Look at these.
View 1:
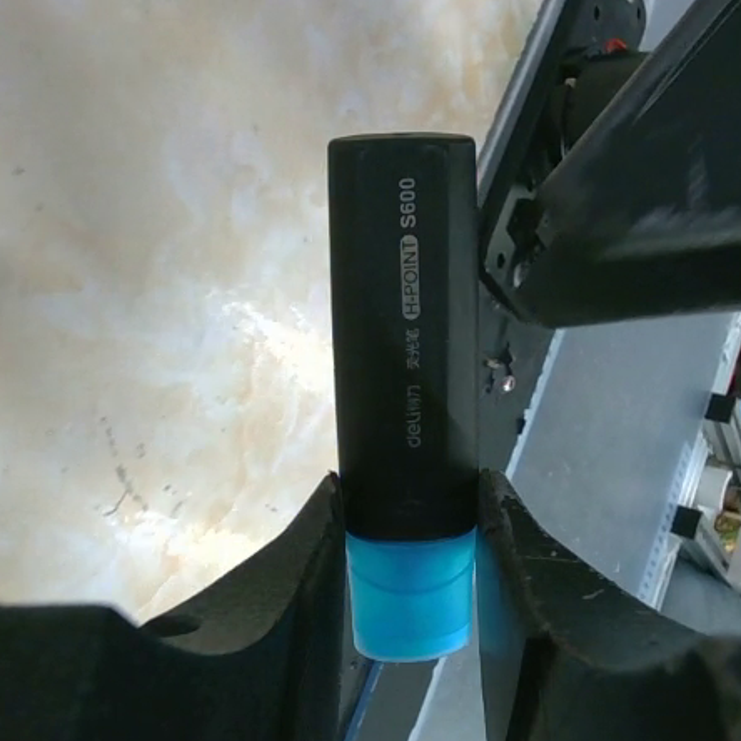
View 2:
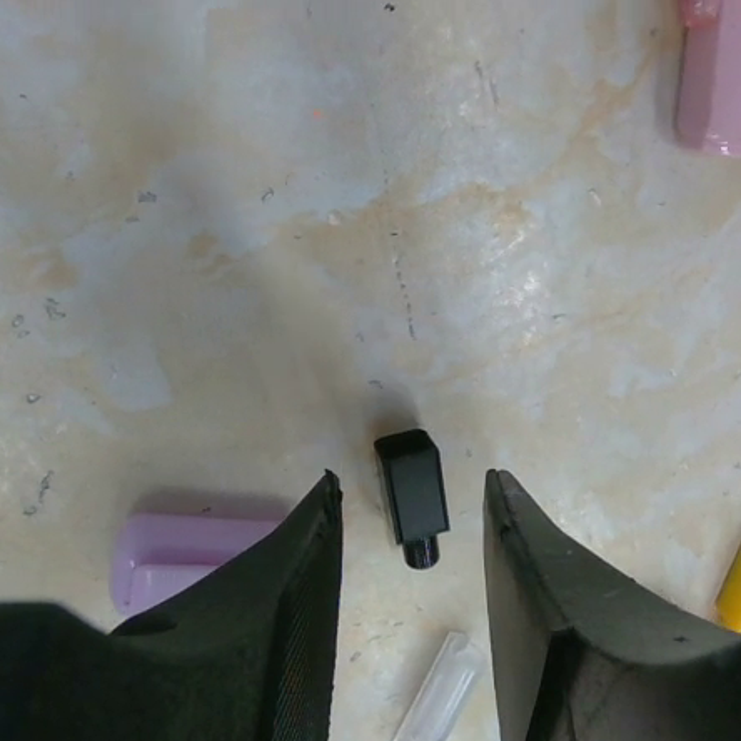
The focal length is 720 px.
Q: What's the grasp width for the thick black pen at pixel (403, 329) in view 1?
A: 2.5 cm
